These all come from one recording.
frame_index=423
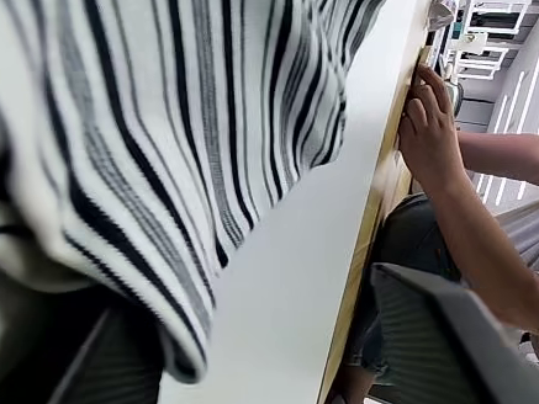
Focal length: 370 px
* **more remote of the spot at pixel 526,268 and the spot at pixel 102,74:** the spot at pixel 526,268
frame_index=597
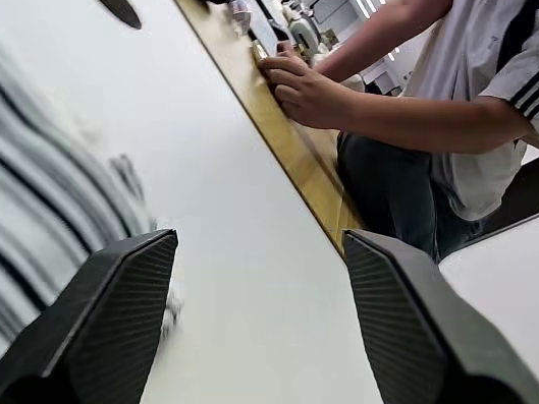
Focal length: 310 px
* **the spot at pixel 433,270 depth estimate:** 6.8 centimetres
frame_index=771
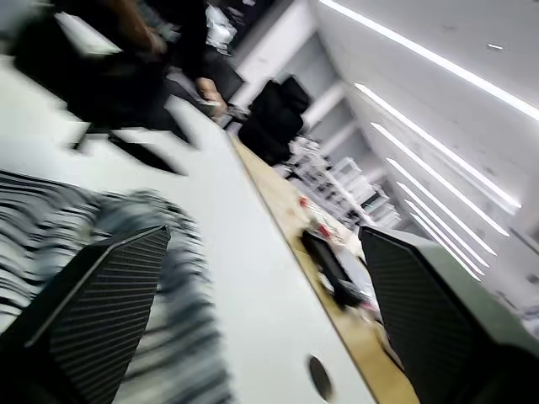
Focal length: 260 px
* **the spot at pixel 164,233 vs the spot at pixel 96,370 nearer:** the spot at pixel 96,370
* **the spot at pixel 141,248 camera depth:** 8.0 centimetres
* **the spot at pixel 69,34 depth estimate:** 16.7 centimetres
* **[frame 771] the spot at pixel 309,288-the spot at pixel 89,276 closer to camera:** the spot at pixel 89,276
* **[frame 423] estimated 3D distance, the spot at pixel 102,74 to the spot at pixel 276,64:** 6.2 centimetres
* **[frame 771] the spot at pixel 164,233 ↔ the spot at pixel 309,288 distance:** 39.1 centimetres
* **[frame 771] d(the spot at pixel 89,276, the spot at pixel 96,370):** 2.4 centimetres
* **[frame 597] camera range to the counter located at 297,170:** 43.4 centimetres
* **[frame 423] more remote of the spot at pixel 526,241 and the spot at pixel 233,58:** the spot at pixel 526,241
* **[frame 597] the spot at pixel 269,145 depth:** 39.0 centimetres
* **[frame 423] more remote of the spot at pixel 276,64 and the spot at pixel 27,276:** the spot at pixel 276,64
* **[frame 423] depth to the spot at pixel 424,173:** 59.5 centimetres
